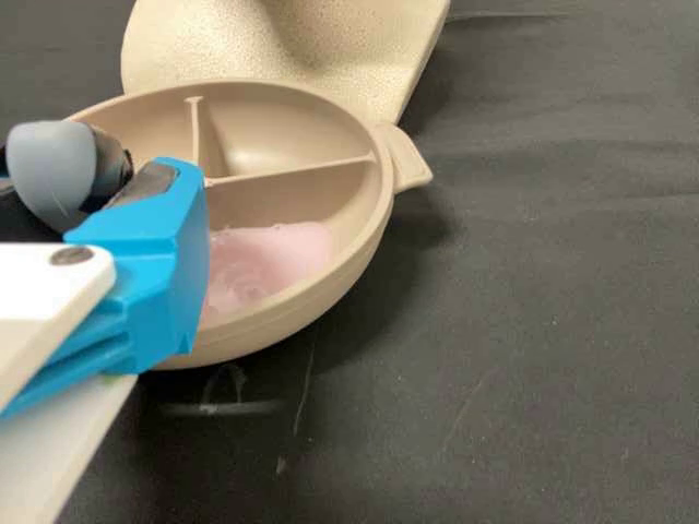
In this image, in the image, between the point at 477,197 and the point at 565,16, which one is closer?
the point at 477,197

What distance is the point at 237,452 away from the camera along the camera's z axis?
6.63 inches

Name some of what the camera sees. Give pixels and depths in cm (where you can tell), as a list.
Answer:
- divided bowl [377, 180]: 20.8 cm
- spoon [54, 174]

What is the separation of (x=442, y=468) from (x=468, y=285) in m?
0.08

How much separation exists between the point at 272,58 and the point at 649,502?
0.900 feet

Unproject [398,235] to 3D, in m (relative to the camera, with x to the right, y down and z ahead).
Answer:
(0.021, -0.010, 0.241)

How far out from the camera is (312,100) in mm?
241

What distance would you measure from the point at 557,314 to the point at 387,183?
0.09 meters

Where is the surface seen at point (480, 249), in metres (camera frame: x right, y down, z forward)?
(0.061, -0.003, 0.231)

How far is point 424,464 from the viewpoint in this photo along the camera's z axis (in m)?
0.16

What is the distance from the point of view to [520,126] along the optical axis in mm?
303

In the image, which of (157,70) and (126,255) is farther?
(157,70)

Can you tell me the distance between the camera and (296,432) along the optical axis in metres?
0.17

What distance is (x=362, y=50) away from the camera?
0.28 meters

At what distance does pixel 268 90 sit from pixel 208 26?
0.08 m

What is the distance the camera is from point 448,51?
38.3cm

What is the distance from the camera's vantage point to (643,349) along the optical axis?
0.19m

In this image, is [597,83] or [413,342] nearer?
[413,342]
